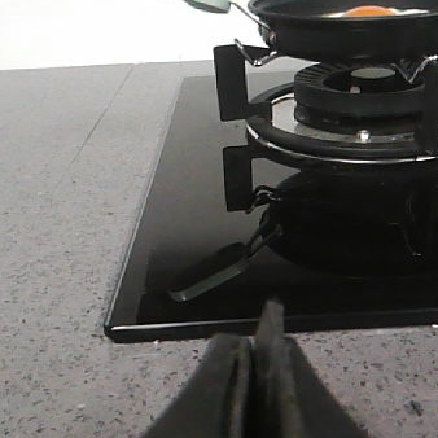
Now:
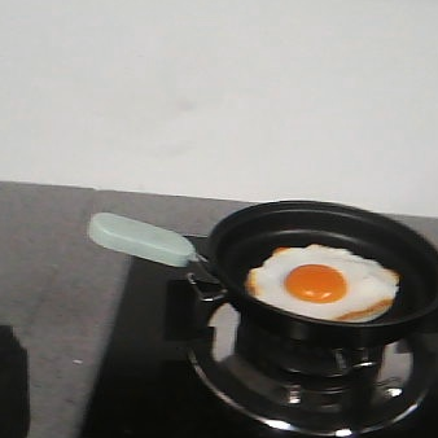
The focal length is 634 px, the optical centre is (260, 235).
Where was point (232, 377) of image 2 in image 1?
[297, 136]
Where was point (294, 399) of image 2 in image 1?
[364, 138]
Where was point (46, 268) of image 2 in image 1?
[96, 109]
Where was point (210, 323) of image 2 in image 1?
[266, 109]
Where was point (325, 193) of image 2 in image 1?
hidden
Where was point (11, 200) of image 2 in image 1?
[55, 76]
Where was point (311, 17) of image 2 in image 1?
out of view
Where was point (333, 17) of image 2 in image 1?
out of view
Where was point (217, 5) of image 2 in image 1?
out of view
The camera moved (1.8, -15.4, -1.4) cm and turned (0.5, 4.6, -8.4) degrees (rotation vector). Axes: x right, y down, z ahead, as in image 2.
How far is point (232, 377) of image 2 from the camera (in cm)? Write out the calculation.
In image 1: (297, 136)
Lens distortion: small
With the camera's turn undone = (297, 136) rotated by (-0.5, -4.6, 8.4) degrees = (260, 145)
Shift in y = 145 - 377 = -232 px
Pixels from centre = 145 - 235 = -90 px
Depth = (focal length * move down - pixels from centre * move ahead) / shift = (634 * (-15.4) - (-90) * (-1.4)) / (-232) = (-9763.6 - 126) / (-232) = -9889.6 / (-232) = 42.6 cm
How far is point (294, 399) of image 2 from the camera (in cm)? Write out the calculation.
In image 1: (364, 138)
Lens distortion: small
With the camera's turn undone = (364, 138) rotated by (-0.5, -4.6, 8.4) degrees = (325, 157)
Shift in y = 157 - 399 = -242 px
Pixels from centre = 157 - 235 = -78 px
Depth = (focal length * move down - pixels from centre * move ahead) / shift = (634 * (-15.4) - (-78) * (-1.4)) / (-242) = (-9763.6 - 109.2) / (-242) = -9872.8 / (-242) = 40.8 cm
